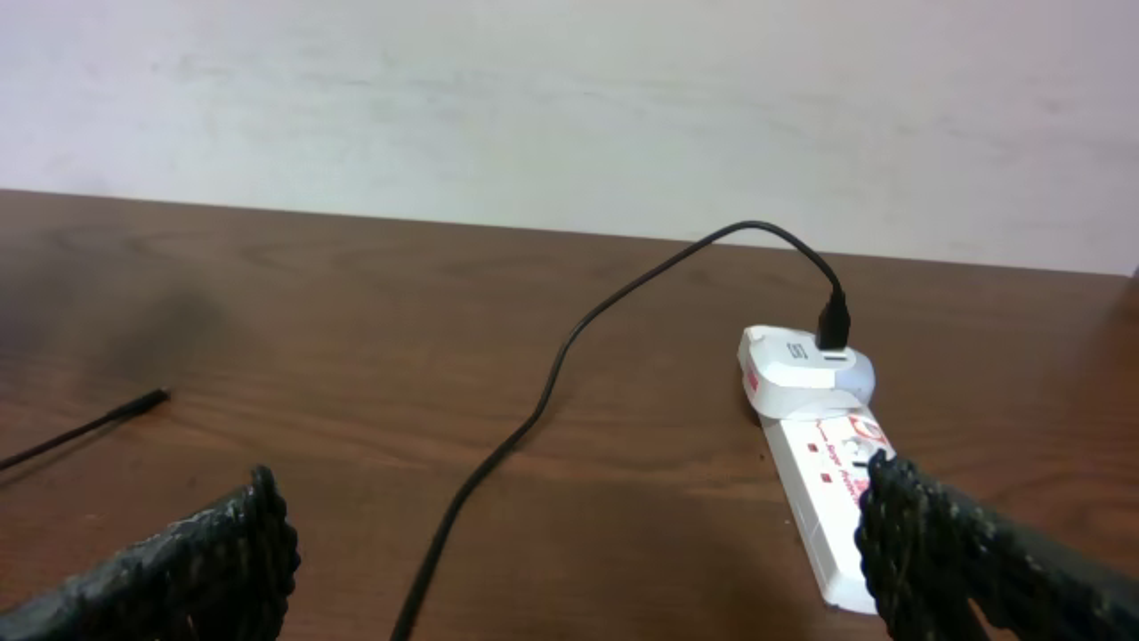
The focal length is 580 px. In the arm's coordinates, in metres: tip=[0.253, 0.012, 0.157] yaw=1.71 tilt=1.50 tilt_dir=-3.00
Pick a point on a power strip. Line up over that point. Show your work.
Power strip: pixel (808, 385)
Going straight down, the gripper lands: below the picture
Gap right in the picture ≈ 0.139 m
Gap up in the picture ≈ 0.202 m
Picture right, in the arm's axes = (cos(yaw), sin(yaw)) = (cos(1.71), sin(1.71)) = (-0.139, 0.990)
Picture up, in the arm's axes = (-sin(yaw), cos(yaw)) = (-0.990, -0.139)
Move = gap right × picture right + gap up × picture up = 0.139 × (-0.139, 0.990) + 0.202 × (-0.990, -0.139) = (-0.219, 0.110) m
Target = tip + move = (0.253, 0.012) + (-0.219, 0.110) = (0.034, 0.122) m
Distance to move = √((-0.219)² + 0.110²) = 0.245 m
Lined up before moving (within 0.02 m)? 0.245 ≥ 0.02, so no
